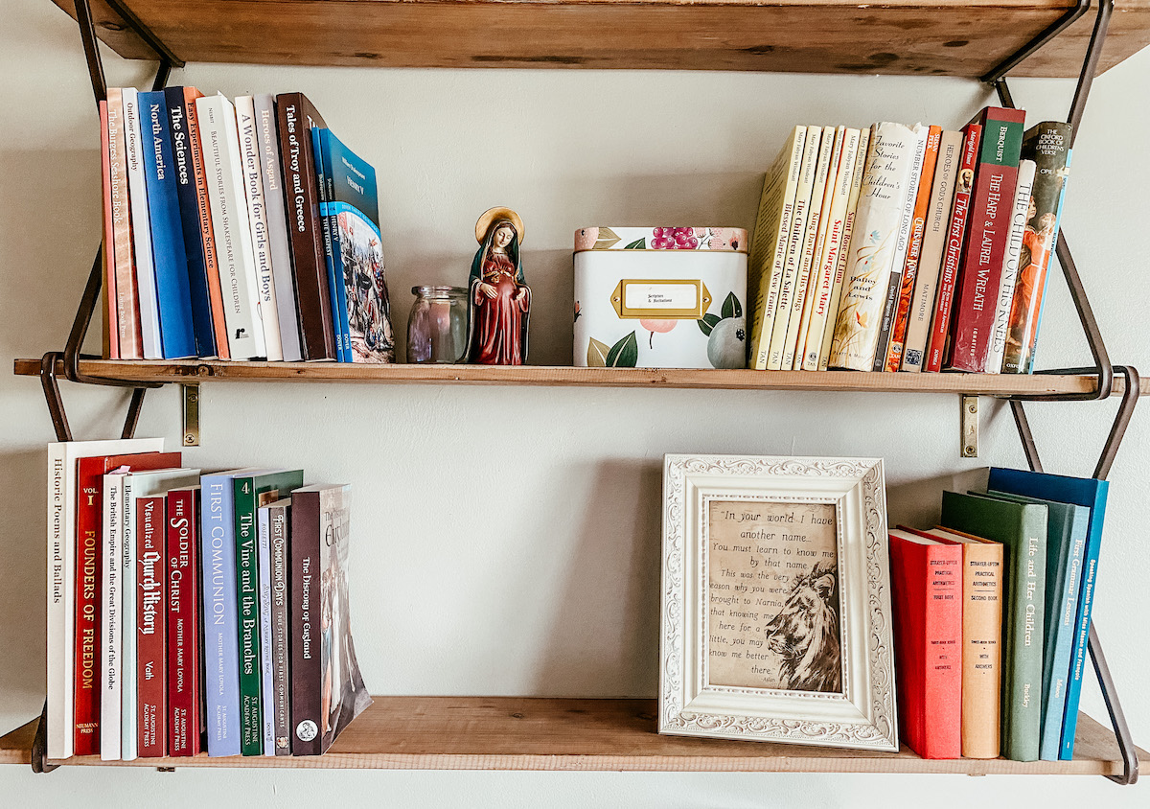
[INFO] camera range to the cream colored book seen at x=874, y=245: 75.4 centimeters
[INFO] 3D distance between the dark green book seen at x=251, y=596 and the cream colored book seen at x=874, y=245: 59.5 centimeters
[INFO] estimated 3D distance, the floral tin box seen at x=660, y=297 to the spot at x=300, y=3: 39.6 centimeters
[INFO] the dark green book seen at x=251, y=596 distance from lens: 75.6 centimeters
[INFO] the tin box lid seen at x=661, y=239 z distance from camera: 79.5 centimeters
[INFO] the floral tin box seen at x=660, y=297 camera range: 79.7 centimeters
